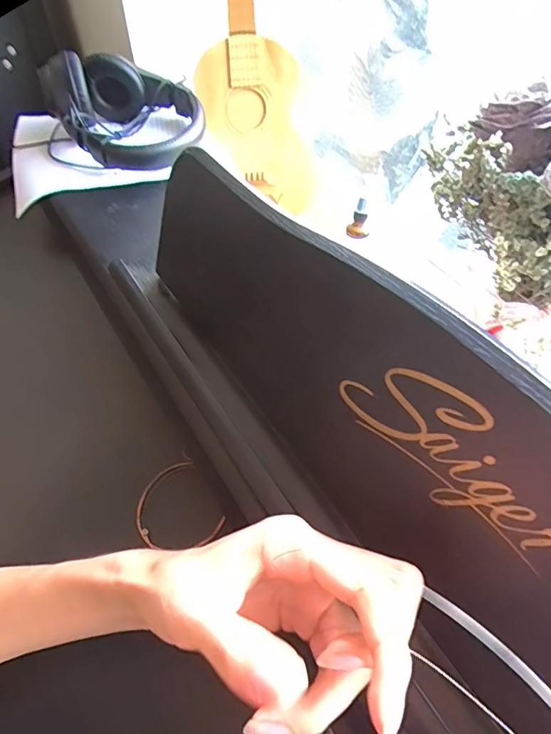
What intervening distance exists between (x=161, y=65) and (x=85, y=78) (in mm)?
296

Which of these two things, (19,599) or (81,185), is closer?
(19,599)

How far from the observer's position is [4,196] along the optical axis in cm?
65.8

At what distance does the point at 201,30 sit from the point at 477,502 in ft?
3.482

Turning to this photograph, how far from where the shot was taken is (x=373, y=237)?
0.663 metres

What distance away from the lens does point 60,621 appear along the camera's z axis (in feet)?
0.841

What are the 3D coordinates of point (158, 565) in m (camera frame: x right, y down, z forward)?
(-0.056, 0.096, 0.222)

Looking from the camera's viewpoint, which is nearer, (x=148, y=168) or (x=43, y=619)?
(x=43, y=619)

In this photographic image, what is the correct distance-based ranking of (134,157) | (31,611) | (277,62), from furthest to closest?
(277,62)
(134,157)
(31,611)

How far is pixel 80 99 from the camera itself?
554 millimetres

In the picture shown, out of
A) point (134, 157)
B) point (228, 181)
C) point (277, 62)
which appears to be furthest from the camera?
point (277, 62)

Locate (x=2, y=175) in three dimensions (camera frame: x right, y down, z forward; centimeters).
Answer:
(-38.9, -27.3, 65.5)

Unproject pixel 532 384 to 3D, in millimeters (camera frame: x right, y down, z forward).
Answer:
(101, 7, 181)

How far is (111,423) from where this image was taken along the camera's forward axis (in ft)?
3.260

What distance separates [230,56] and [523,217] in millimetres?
511

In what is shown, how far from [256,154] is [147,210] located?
0.234 m

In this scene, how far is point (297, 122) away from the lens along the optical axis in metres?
0.669

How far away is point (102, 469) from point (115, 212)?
0.672 meters

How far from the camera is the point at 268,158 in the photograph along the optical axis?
2.245 feet

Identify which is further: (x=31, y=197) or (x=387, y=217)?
(x=387, y=217)

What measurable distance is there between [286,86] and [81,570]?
2.191ft

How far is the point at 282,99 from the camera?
663 mm

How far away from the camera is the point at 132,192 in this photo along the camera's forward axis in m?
0.555
